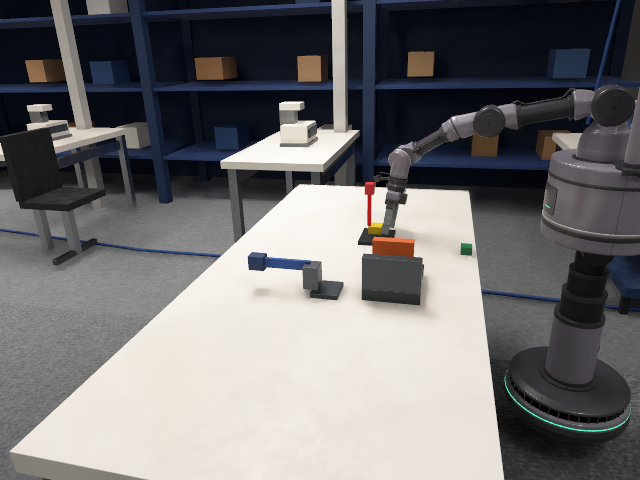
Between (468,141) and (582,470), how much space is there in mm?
3718

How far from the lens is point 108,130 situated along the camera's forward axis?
451.8 centimetres

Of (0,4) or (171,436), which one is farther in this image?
(0,4)

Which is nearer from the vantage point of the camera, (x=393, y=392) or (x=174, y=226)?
(x=393, y=392)

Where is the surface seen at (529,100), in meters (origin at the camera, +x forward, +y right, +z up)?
(4.666, 2.005, 1.335)

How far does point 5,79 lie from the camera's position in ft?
19.645

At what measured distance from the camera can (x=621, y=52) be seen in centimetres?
432.2

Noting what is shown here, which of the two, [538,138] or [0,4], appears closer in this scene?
[538,138]

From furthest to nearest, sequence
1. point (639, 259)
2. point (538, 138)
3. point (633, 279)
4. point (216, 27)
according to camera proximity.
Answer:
point (216, 27)
point (538, 138)
point (639, 259)
point (633, 279)

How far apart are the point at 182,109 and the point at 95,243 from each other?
229.5 cm

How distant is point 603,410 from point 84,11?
606.4 centimetres

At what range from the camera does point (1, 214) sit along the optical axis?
4.797 meters

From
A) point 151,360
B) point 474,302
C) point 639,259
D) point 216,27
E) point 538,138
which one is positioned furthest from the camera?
point 216,27

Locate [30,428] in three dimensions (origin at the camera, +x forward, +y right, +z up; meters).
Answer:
(2.019, -1.199, -0.781)

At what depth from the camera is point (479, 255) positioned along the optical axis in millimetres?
3548

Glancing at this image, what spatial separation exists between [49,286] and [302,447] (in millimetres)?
2994

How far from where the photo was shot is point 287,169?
3.032 metres

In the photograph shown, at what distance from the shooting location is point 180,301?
1380 mm

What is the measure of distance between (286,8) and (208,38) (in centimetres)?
147.7

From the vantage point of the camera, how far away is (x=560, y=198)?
1.521 m

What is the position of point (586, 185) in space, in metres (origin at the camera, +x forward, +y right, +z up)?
(1.437, 0.785, 0.161)

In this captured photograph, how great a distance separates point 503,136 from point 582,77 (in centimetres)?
97.7

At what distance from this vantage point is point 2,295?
10.380ft
